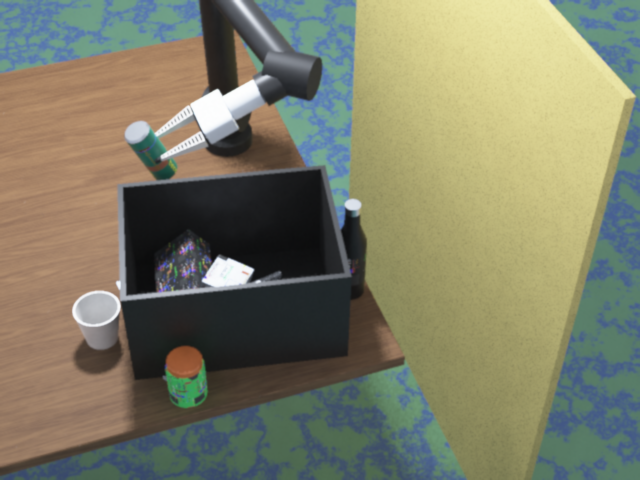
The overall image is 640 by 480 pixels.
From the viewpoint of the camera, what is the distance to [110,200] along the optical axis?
7.591 ft

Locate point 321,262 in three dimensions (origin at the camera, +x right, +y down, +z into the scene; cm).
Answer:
(0.3, 4.6, 218.4)

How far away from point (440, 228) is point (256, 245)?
2.097 feet

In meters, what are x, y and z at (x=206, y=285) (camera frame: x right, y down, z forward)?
(-0.211, 0.085, 1.981)

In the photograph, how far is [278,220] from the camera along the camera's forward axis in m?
2.141

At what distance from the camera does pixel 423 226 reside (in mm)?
2768

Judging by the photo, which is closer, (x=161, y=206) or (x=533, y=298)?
(x=161, y=206)

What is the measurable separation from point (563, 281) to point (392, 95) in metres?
0.877

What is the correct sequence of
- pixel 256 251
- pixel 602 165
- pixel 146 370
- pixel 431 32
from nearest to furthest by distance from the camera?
pixel 602 165
pixel 146 370
pixel 256 251
pixel 431 32

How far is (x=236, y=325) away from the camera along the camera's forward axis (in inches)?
74.96

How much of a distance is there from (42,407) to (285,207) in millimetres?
600

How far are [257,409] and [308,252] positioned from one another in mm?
983

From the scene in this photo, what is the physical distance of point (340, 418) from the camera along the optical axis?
303.9 cm

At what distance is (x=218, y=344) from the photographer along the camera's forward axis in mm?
1933

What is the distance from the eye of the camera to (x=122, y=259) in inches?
74.15

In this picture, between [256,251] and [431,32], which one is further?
[431,32]

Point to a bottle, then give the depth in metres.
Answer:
(355,246), 2.015 metres

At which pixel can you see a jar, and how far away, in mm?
(186, 377), 1862 mm

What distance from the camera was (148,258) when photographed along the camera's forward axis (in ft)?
7.089
